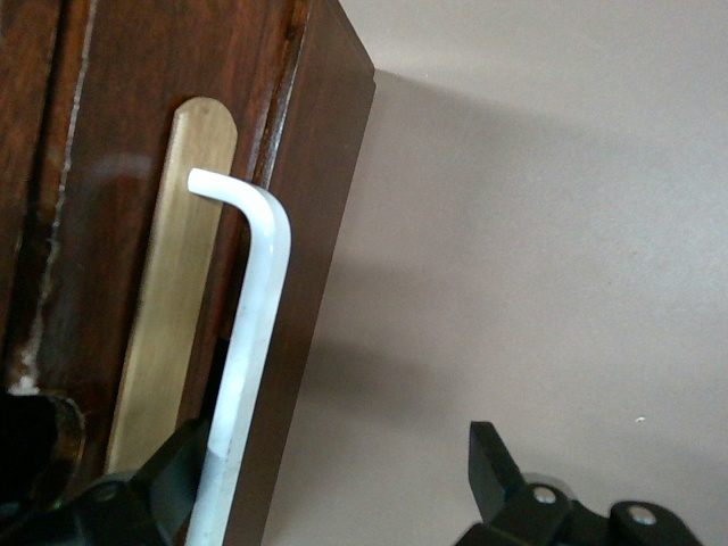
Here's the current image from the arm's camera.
How far laterally do the gripper fingers have to travel to be aligned with the white handle @ (253,329), in mm? Roughly 23 mm left for the white handle @ (253,329).
quick check: the drawer @ (133,283) left or right of the tool tip For the drawer @ (133,283), it's left.
What vertical offset, in the gripper frame, lies between the drawer @ (133,283) and the gripper's approach axis, in mm? The drawer @ (133,283) is 64 mm up.
